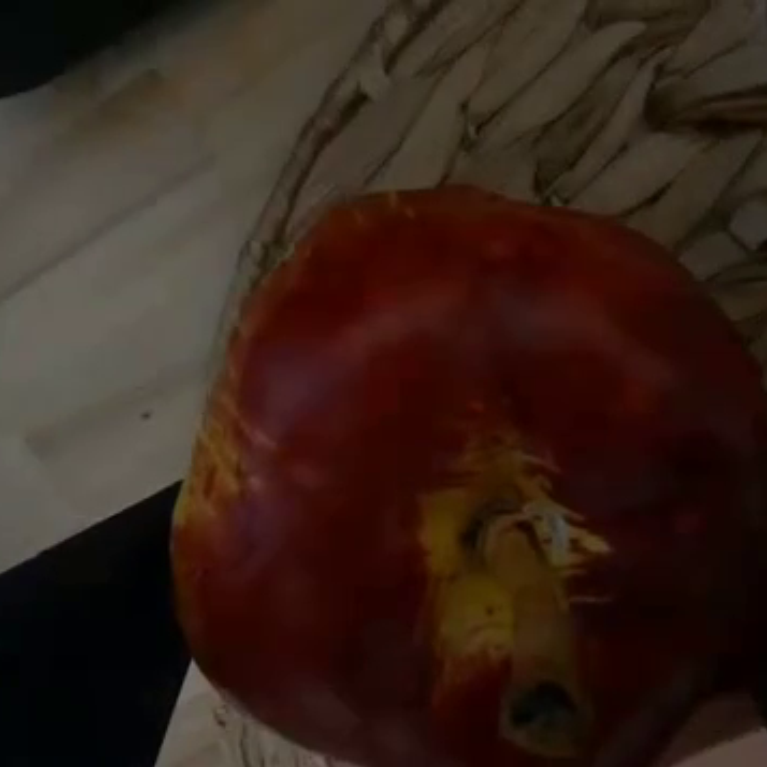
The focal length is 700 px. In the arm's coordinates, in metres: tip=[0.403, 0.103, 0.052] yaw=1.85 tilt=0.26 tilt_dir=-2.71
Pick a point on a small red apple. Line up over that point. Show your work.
Small red apple: pixel (482, 484)
Where the gripper would land: (466, 514)
Offset right in the image ≈ 0.000 m
Offset up in the image ≈ 0.015 m
Image right, in the arm's axes = (cos(yaw), sin(yaw)) = (cos(1.85), sin(1.85)) = (-0.276, 0.961)
Image up, in the arm's axes = (-sin(yaw), cos(yaw)) = (-0.961, -0.276)
Move = offset right × image right + offset up × image up = 0.000 × (-0.276, 0.961) + 0.015 × (-0.961, -0.276) = (-0.014, -0.004) m
New position = tip + move = (0.403, 0.103) + (-0.014, -0.004) = (0.389, 0.099) m
Length of the move = √((-0.014)² + (-0.004)²) = 0.015 m
Lined up already (within 0.02 m)? 0.015 < 0.02, so yes
